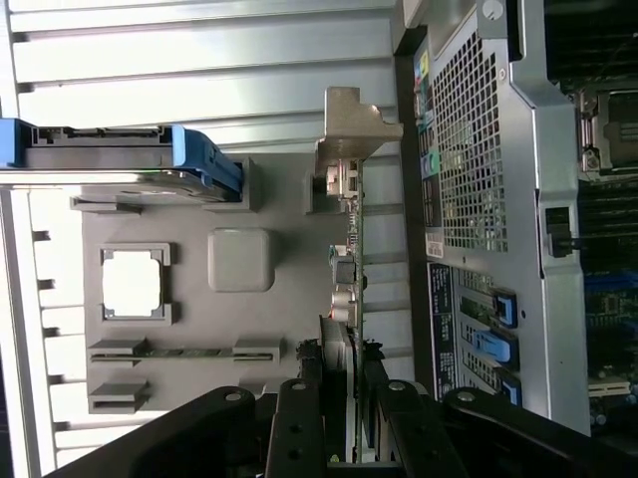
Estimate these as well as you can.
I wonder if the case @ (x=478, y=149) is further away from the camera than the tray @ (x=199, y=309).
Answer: No.
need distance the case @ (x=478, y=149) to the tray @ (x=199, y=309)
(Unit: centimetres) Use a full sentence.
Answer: The distance separating the case @ (x=478, y=149) and the tray @ (x=199, y=309) is roughly 23.5 centimetres.
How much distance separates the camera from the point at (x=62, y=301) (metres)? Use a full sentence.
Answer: The distance between the lens and the point at (x=62, y=301) is 0.321 metres.
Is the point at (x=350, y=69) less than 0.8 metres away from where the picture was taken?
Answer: Yes.
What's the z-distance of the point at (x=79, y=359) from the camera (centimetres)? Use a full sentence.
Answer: Measured from the camera, the point at (x=79, y=359) is 32.4 centimetres away.
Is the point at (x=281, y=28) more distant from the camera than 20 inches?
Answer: No.
